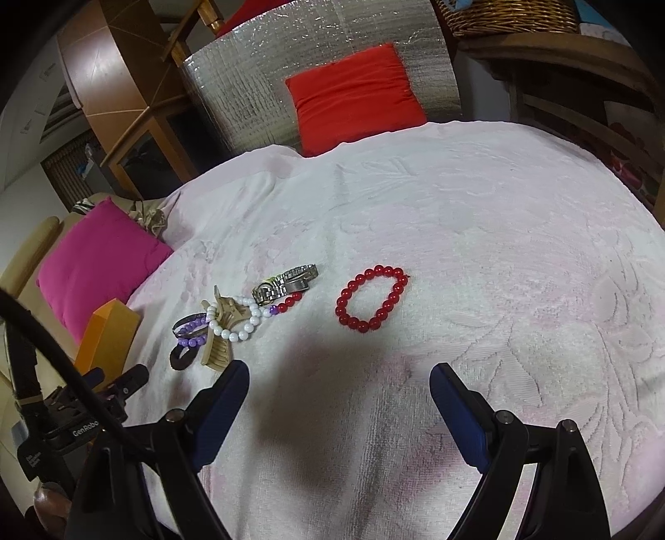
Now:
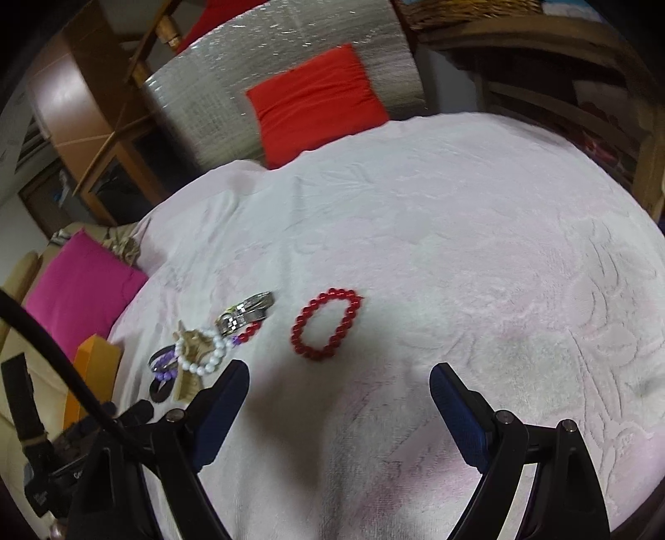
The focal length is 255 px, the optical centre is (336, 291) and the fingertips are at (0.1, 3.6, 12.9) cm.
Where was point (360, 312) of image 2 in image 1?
[407, 289]
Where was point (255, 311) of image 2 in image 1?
[296, 282]
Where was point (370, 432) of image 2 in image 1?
[414, 403]
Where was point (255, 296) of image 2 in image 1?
[298, 268]
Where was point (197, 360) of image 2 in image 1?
[229, 327]
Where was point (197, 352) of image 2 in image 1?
[229, 320]
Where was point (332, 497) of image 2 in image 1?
[370, 471]
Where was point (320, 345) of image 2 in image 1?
[366, 317]
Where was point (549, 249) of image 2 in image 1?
[578, 252]
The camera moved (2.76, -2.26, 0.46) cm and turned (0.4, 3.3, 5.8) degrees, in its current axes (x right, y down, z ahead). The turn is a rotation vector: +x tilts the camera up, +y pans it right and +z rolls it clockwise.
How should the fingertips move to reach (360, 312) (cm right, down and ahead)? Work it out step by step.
Same point in image 1: (407, 289)
Lens distortion: small
Corrected for the turn = (407, 289) rotated by (-0.4, -3.3, -5.8) degrees = (391, 284)
Disparity in x = 391 - 360 = 31 px
Pixels from centre = 391 - 336 = 55 px
Depth = (focal length × move right - pixels from centre × move ahead) / disparity = (255 × 2.76 - 55 × 0.46) / 31 = (703.8 - 25.3) / 31 = 678.5 / 31 = 21.9 cm
Right of the camera = (x - centre x) × depth / focal length = (360 - 336) × 21.9 / 255 = 2.1 cm
Down from the camera = (y - centre y) × depth / focal length = (312 - 291) × 21.9 / 255 = 1.8 cm
Offset = (right, down, depth) - fingertips = (2.1, 1.8, 21.9) - (0.1, 3.6, 12.9) = (2.0, -1.8, 9.0) cm
Between the fingers? no
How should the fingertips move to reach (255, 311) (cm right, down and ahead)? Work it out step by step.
Same point in image 1: (296, 282)
Lens distortion: too large to triangulate
Depth by eye ≈ 23.9 cm
Right of the camera ≈ -7.9 cm
Down from the camera ≈ 2.0 cm
Offset = (right, down, depth) - fingertips = (-7.9, 2.0, 23.9) - (0.1, 3.6, 12.9) = (-8.0, -1.6, 11.0) cm
Between the fingers? no
